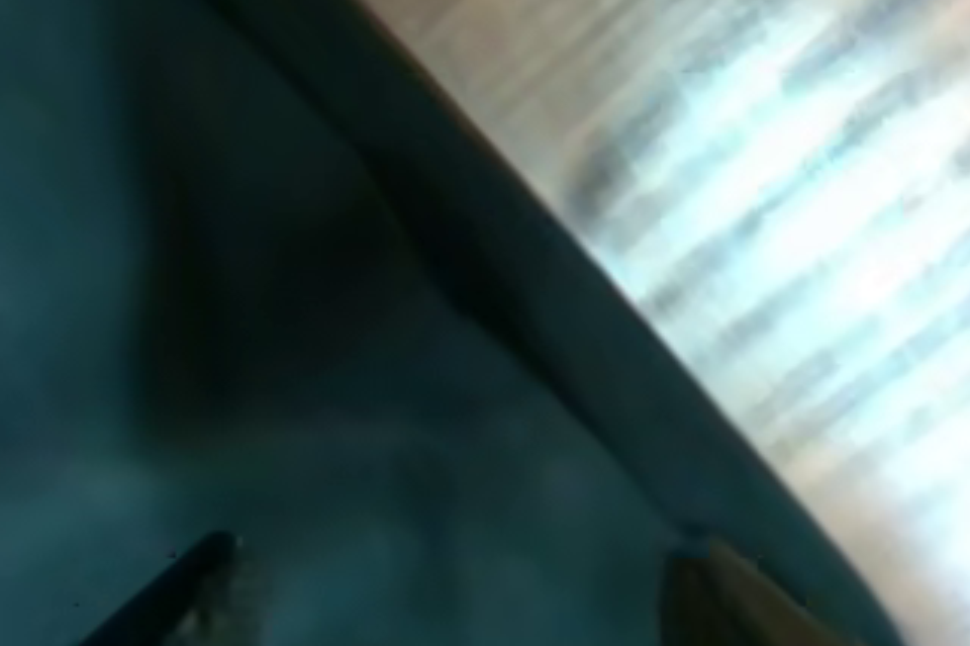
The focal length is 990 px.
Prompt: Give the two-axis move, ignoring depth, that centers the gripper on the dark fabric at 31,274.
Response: It needs 53 mm to the left and 15 mm up.

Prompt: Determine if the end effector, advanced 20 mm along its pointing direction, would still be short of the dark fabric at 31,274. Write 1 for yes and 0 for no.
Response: 1

